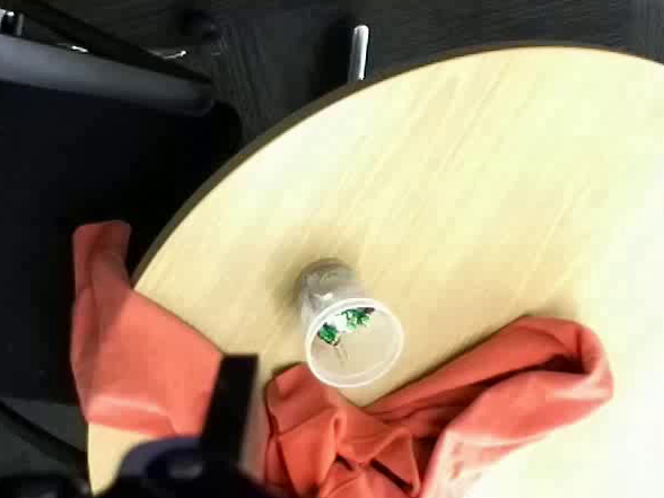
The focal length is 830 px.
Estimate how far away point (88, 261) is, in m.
0.87
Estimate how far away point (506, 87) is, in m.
0.79
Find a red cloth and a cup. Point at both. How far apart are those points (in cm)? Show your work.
Red cloth: pixel (387, 460), depth ≈ 91.4 cm
Cup: pixel (351, 324), depth ≈ 83.2 cm
Gap in the image plane ≈ 15.9 cm
Depth gap = 91.4 − 83.2 = 8.2 cm
Straight-line distance = √(gap in the image plane² + depth gap²) = √(15.9² + 8.2²) = 17.9 cm
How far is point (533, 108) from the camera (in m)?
0.81
